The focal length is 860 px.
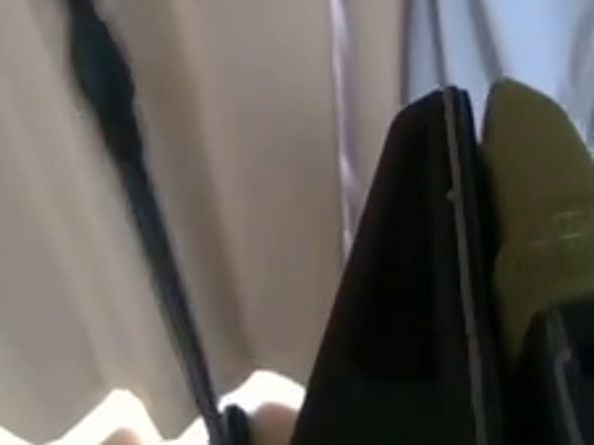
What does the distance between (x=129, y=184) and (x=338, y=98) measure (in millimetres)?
265

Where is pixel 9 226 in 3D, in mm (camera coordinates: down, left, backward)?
(1, 276, -879)

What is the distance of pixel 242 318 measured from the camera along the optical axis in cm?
112.5

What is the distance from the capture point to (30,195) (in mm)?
864

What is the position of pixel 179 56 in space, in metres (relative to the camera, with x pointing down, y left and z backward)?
(-0.149, 0.102, -0.769)

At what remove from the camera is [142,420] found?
121.0cm

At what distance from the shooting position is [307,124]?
78.8 cm

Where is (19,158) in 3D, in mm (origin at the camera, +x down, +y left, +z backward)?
(-61, 250, -820)

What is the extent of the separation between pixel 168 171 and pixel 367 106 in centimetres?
22.1

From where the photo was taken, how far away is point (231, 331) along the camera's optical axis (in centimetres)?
112.7

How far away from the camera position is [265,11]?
2.272 ft

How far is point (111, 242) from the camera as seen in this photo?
0.874m

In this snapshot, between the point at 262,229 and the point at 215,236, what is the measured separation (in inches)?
2.40

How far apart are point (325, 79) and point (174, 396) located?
22.10 inches

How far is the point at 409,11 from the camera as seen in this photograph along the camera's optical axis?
67.8 cm

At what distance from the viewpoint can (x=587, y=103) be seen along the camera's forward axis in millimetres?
605
